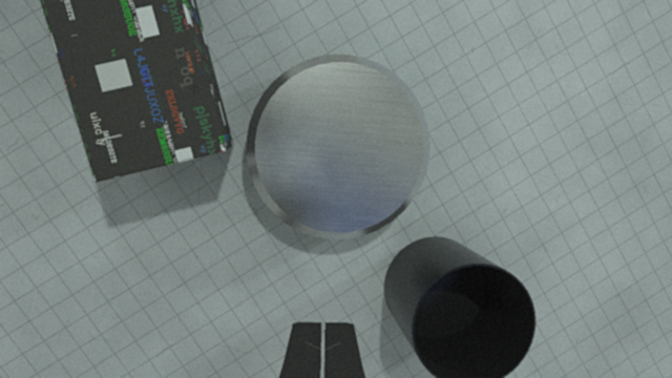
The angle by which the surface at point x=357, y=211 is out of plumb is 90 degrees.
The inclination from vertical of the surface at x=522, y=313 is 1 degree.
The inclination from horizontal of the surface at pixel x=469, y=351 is 89 degrees.
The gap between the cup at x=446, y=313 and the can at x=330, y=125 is 0.9 inches.
